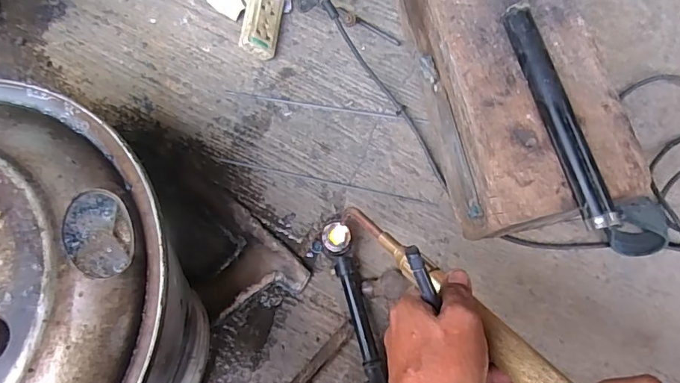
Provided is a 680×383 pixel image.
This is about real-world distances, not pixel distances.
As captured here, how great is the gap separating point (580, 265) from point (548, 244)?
0.144 feet

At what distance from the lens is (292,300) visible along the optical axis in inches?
22.07

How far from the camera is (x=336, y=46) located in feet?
2.142

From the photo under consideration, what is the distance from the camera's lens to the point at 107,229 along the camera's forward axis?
0.596 m

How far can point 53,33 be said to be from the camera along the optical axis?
2.208ft

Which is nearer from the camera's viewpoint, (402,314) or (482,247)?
(402,314)

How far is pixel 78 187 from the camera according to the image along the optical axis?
0.397 m

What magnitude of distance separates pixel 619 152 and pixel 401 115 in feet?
0.881

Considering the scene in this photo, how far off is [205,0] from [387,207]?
0.421m

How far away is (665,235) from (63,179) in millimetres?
646

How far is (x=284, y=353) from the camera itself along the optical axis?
546mm

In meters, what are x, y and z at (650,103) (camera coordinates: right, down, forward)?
(0.432, -0.123, 0.624)

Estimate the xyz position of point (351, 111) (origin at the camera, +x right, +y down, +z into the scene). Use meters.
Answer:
(0.017, -0.113, 0.626)

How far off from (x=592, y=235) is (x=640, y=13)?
0.353 m

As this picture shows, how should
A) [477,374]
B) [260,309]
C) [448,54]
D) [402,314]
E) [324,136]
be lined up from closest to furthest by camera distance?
1. [477,374]
2. [402,314]
3. [448,54]
4. [260,309]
5. [324,136]

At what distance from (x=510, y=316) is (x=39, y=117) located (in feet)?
1.847

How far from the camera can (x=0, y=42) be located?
669 mm

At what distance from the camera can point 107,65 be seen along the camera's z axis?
2.143 ft

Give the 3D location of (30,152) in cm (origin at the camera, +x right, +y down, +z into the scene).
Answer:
(-28.2, -3.5, 40.3)

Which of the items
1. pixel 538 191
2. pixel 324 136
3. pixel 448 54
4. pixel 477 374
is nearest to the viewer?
pixel 477 374

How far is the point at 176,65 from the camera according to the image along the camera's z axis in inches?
25.62

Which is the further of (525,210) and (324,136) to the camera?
(324,136)

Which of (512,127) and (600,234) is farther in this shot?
(600,234)
